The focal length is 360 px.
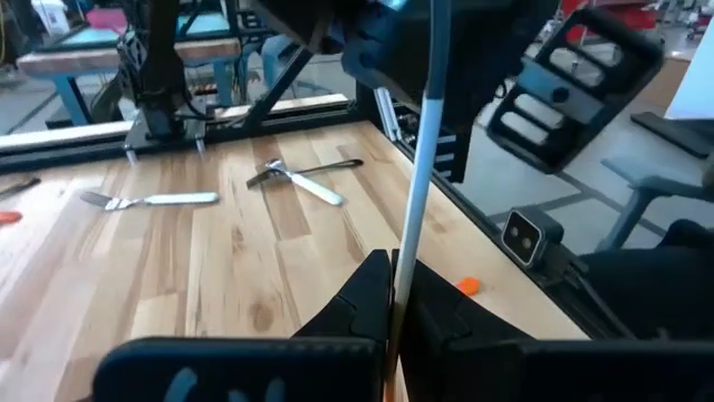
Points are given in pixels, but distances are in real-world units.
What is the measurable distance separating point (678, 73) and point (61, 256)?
3.952m

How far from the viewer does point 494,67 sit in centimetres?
13.3

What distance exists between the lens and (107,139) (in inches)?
24.47

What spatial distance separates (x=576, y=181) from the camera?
85.24 inches

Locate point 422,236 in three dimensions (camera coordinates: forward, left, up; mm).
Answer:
(410, -71, -36)

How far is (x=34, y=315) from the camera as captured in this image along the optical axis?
0.327 meters

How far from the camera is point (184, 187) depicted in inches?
20.17

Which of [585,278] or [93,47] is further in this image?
[93,47]

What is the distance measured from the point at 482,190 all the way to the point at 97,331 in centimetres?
202.1

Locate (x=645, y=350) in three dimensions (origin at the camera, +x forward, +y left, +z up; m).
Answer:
(0.035, -0.028, -0.014)

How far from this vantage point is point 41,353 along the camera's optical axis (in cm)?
29.4

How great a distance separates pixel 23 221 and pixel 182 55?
4.015 feet

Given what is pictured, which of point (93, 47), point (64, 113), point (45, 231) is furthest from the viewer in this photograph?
point (64, 113)

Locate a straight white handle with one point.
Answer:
(418, 168)

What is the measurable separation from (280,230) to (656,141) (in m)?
3.199

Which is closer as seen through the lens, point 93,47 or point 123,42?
point 123,42

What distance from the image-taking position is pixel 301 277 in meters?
0.360

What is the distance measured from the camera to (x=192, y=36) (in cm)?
153.7
